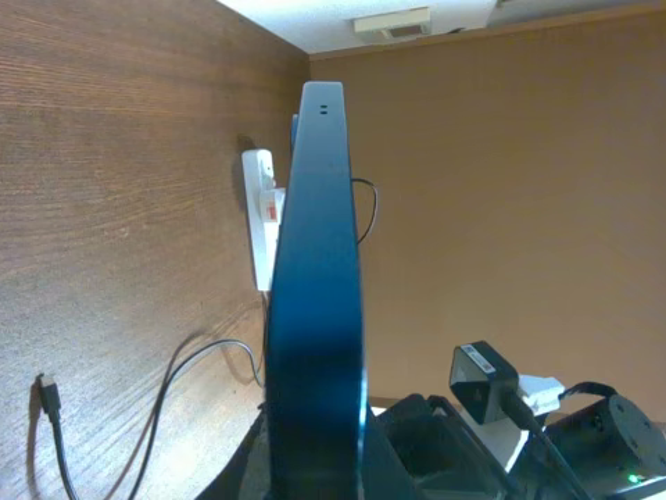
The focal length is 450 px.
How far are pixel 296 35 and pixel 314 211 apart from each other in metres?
0.823

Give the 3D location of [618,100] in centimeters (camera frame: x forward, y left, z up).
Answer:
(85.7, -54.3, 28.4)

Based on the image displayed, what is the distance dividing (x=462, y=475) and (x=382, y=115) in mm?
819

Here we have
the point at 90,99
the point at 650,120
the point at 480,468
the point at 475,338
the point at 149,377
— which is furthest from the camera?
the point at 475,338

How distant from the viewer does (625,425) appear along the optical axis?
0.307m

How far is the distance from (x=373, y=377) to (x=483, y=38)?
2.599 feet

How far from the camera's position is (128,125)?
407 mm

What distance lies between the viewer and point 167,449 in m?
0.446

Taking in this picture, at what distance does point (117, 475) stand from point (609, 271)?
1.030 meters

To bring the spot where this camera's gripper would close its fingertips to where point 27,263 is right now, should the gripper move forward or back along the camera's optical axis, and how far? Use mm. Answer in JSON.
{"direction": "forward", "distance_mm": 208}

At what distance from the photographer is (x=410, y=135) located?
3.184 feet

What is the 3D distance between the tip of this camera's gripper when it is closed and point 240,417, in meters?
0.560

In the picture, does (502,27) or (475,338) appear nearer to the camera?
(502,27)

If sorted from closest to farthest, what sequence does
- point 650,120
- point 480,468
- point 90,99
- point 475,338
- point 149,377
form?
point 480,468
point 90,99
point 149,377
point 650,120
point 475,338

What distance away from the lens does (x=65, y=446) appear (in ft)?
0.219

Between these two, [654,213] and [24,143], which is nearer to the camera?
[24,143]

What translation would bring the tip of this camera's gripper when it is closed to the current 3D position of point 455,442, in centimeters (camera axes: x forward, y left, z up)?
(21.5, -8.7, -9.9)

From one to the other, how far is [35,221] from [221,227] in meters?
0.269

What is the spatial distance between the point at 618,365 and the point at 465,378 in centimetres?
83.0

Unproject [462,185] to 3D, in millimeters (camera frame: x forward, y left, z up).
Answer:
(958, -275, 137)

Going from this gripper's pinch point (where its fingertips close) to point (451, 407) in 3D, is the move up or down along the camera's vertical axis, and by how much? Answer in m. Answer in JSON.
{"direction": "down", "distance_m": 0.087}

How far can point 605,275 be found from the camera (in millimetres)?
921

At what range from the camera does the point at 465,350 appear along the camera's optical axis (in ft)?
1.036

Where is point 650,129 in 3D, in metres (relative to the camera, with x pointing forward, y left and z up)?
(0.852, -0.601, 0.227)

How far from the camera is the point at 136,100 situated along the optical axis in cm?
41.9

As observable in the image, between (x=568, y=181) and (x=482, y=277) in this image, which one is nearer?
(x=568, y=181)

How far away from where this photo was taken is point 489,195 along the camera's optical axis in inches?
37.30
